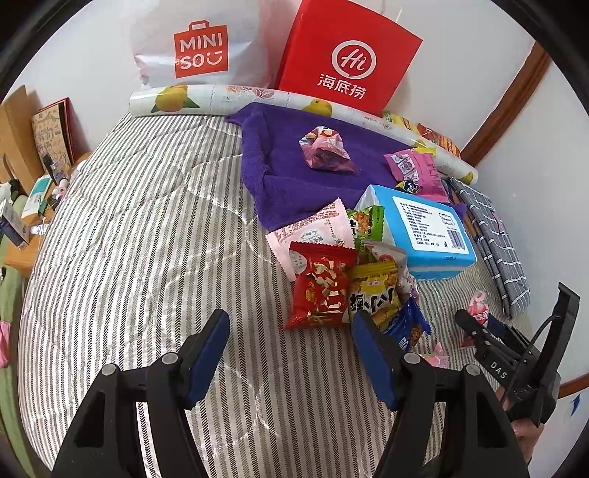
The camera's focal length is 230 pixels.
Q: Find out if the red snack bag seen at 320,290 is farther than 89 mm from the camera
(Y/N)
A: Y
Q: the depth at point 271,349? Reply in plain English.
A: Along the camera's viewing axis, point 271,349 is 162 mm out.
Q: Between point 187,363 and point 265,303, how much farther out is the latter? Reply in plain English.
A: Along the optical axis, point 265,303 lies beyond point 187,363 by 110 mm.
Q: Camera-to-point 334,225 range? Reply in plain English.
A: Point 334,225 lies at roughly 190 mm from the camera.
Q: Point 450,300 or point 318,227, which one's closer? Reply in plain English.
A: Out of point 318,227 and point 450,300, closest to the camera is point 318,227.
